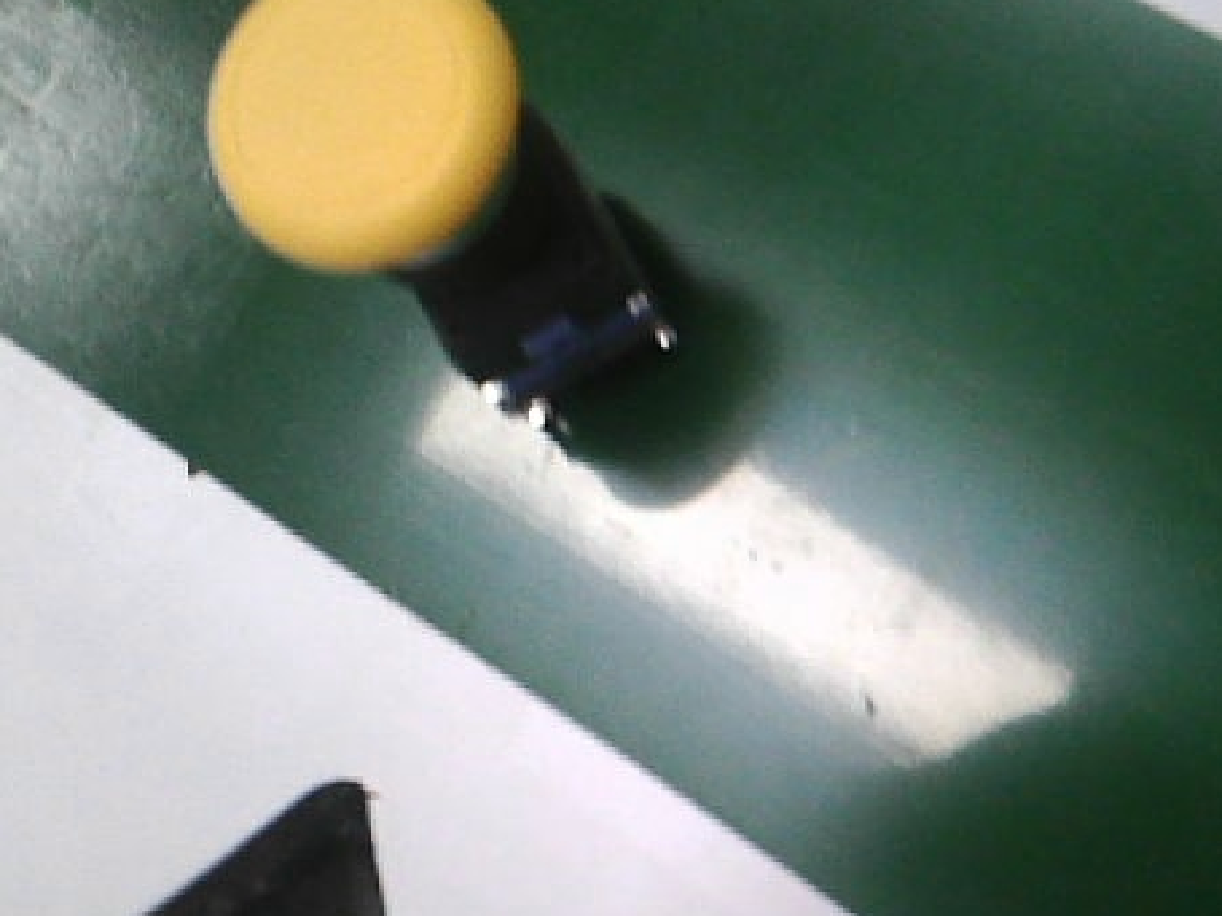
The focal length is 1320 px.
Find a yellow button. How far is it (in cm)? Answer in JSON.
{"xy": [363, 111], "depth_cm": 13.7}
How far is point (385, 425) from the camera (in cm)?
23.0
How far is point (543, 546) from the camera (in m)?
0.222
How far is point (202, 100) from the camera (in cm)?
24.7
